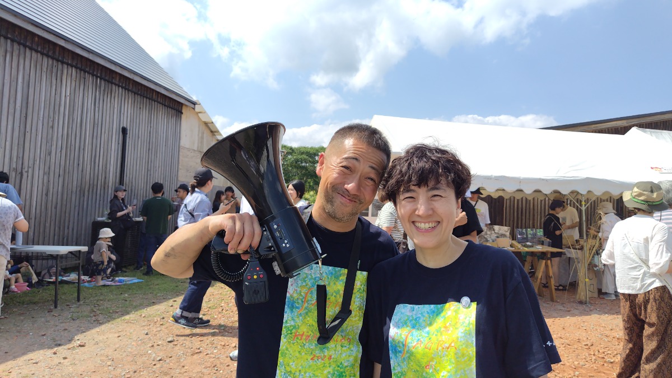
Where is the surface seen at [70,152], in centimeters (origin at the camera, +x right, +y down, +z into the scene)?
(-632, -87, 898)

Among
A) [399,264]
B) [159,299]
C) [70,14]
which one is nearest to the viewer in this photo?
[399,264]

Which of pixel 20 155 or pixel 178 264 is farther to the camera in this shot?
pixel 20 155

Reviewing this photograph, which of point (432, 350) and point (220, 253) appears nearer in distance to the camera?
point (432, 350)

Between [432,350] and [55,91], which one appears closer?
[432,350]

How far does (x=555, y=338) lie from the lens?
5.41m

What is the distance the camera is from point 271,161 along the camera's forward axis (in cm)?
159

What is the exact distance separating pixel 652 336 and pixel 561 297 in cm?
486

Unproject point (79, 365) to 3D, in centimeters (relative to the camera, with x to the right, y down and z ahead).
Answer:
(-280, 193, 411)

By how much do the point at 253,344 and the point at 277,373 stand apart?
15cm

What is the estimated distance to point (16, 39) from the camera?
757cm

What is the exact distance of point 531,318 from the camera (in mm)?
1304

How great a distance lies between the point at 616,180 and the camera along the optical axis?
7523mm

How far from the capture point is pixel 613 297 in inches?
315

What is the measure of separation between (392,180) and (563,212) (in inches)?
344

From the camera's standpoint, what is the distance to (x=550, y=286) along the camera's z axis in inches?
297

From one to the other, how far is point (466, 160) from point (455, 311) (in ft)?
22.7

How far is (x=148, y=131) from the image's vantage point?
11633 mm

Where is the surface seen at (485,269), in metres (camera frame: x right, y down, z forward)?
(0.56, 0.30, 1.40)

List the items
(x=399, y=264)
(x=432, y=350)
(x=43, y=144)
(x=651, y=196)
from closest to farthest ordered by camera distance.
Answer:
(x=432, y=350)
(x=399, y=264)
(x=651, y=196)
(x=43, y=144)

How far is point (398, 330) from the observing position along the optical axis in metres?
1.45

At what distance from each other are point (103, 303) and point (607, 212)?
1032 cm

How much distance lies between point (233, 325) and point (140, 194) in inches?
299
